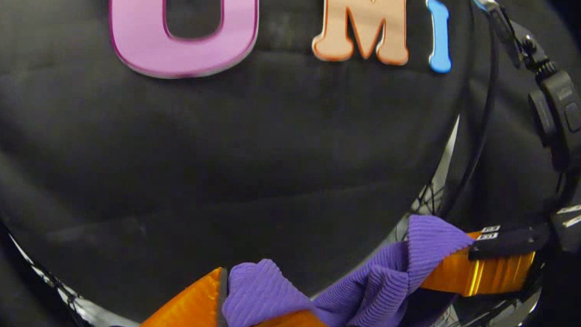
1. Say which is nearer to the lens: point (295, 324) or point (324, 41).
point (295, 324)
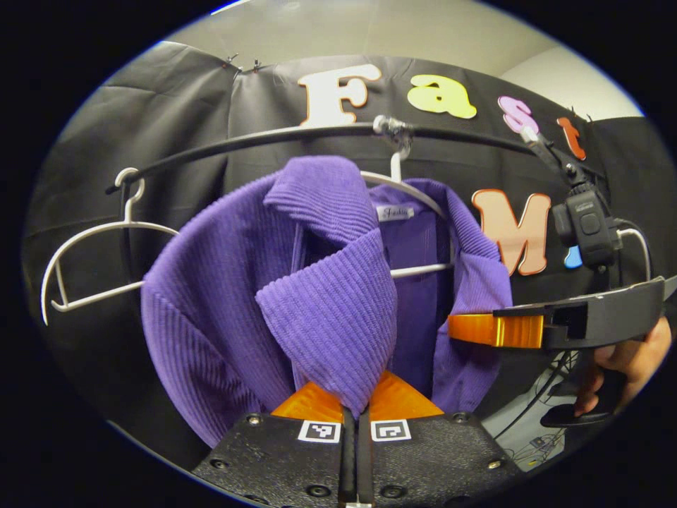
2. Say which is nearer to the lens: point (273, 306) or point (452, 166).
point (273, 306)
